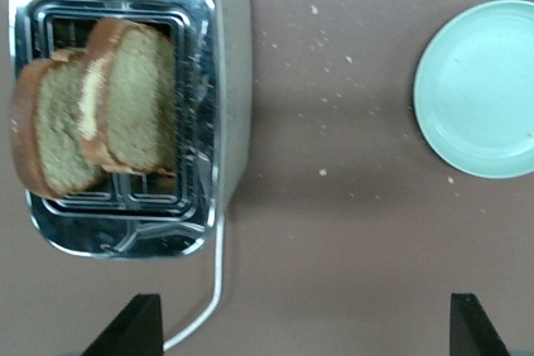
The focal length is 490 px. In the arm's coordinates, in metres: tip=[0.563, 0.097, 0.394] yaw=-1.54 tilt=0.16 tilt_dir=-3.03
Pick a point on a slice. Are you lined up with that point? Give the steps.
Slice: at (128, 78)
Spot straight below the gripper: (324, 86)
Gap right in the picture ≈ -0.129 m
Gap up in the picture ≈ 0.048 m
Picture right, in the arm's axes = (cos(yaw), sin(yaw)) = (cos(-1.54), sin(-1.54)) = (0.031, -1.000)
Picture up, in the arm's axes = (-sin(yaw), cos(yaw)) = (1.000, 0.031)
Move = gap right × picture right + gap up × picture up = -0.129 × (0.031, -1.000) + 0.048 × (1.000, 0.031) = (0.044, 0.130) m
Goal = tip + move = (0.563, 0.097) + (0.044, 0.130) = (0.607, 0.227) m
Length of the move = √(0.044² + 0.130²) = 0.137 m
Lined up (within 0.02 m)? 0.137 ≥ 0.02, so no
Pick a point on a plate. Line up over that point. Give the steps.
Plate: at (504, 85)
Spot straight below the gripper: (324, 86)
Gap right in the picture ≈ 0.203 m
Gap up in the picture ≈ -0.003 m
Picture right, in the arm's axes = (cos(yaw), sin(yaw)) = (cos(-1.54), sin(-1.54)) = (0.031, -1.000)
Picture up, in the arm's axes = (-sin(yaw), cos(yaw)) = (1.000, 0.031)
Move = gap right × picture right + gap up × picture up = 0.203 × (0.031, -1.000) + (-0.003) × (1.000, 0.031) = (0.003, -0.203) m
Goal = tip + move = (0.563, 0.097) + (0.003, -0.203) = (0.566, -0.106) m
Length of the move = √(0.003² + (-0.203)²) = 0.203 m
Lined up before moving (within 0.02 m)? 0.203 ≥ 0.02, so no
